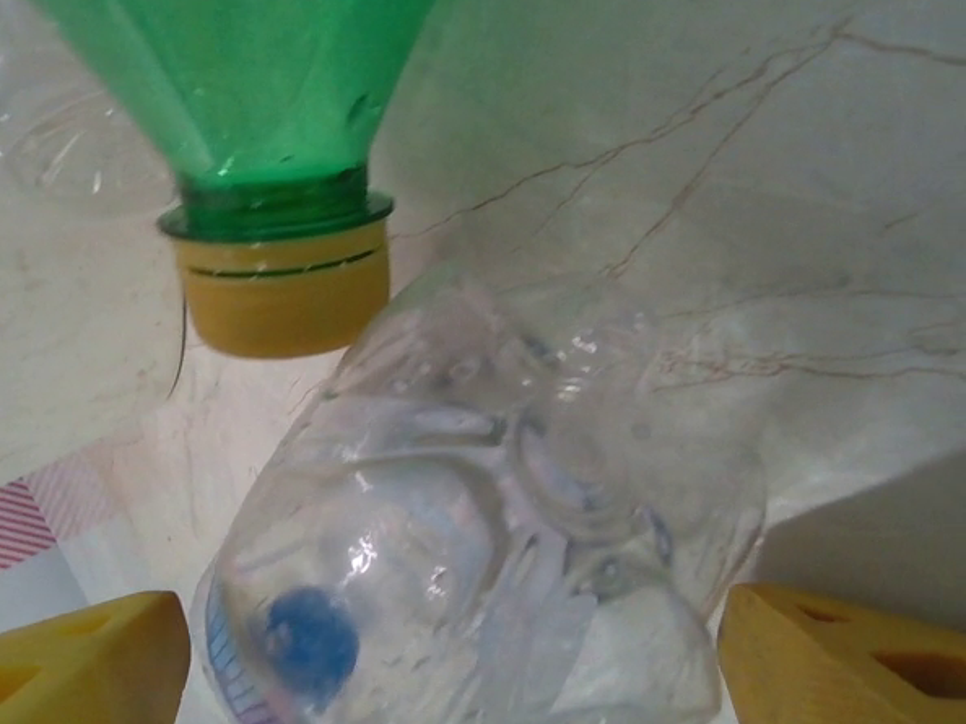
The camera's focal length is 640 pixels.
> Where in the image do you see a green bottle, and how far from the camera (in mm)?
(256, 87), 71 millimetres
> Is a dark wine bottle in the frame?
no
